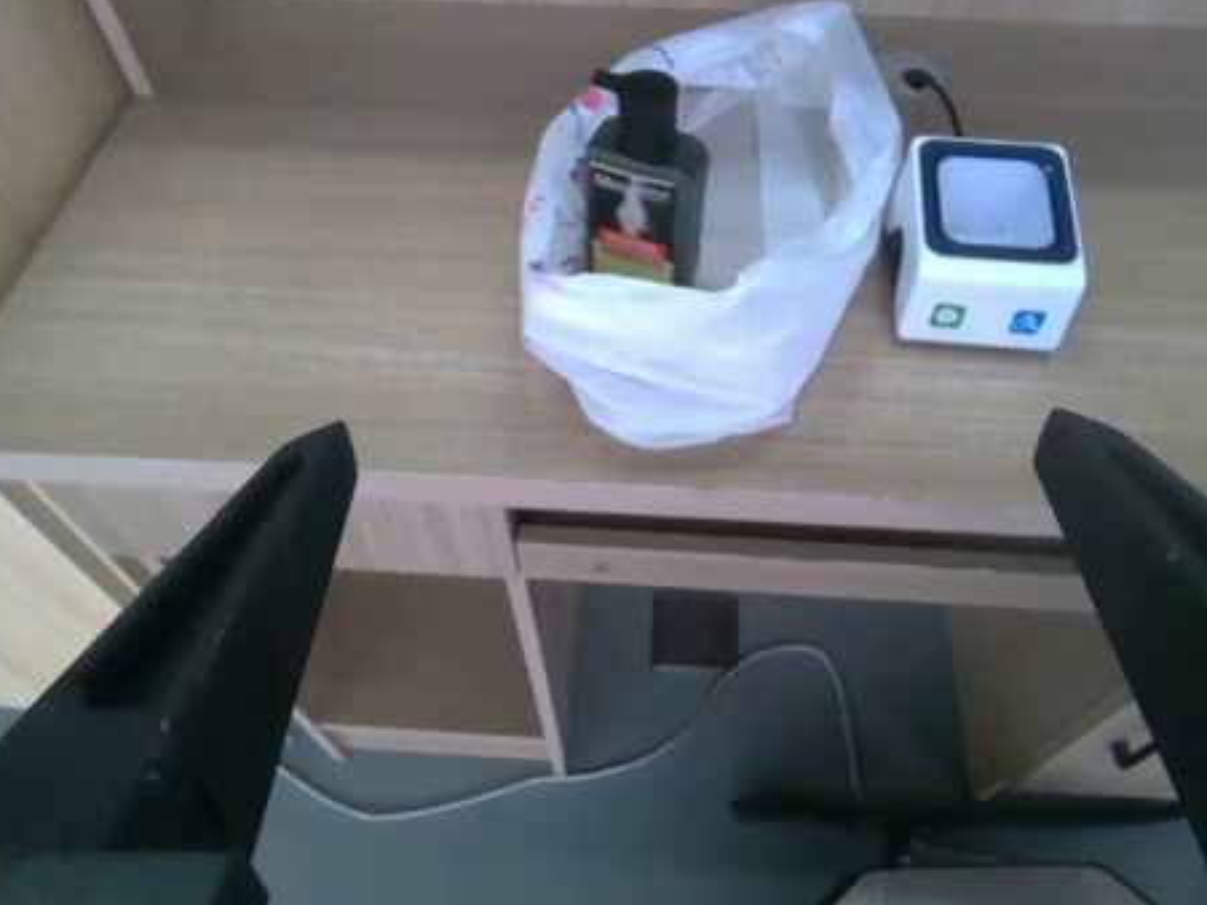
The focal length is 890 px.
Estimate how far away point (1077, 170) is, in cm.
62.9
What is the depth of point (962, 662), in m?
1.13
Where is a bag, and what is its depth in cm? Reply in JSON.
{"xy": [683, 362], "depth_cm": 44.2}
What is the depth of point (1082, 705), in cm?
81.7
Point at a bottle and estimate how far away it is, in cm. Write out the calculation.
Location: (648, 161)
Edges: (588, 171), (705, 181)
Size in the image = sqrt((705 - 588)**2 + (181 - 171)**2) = 117 px
Real size ~ 6.5 cm
Depth = focal length * real size / size in the image = 890 * 6.5 / 117 = 49.4 cm
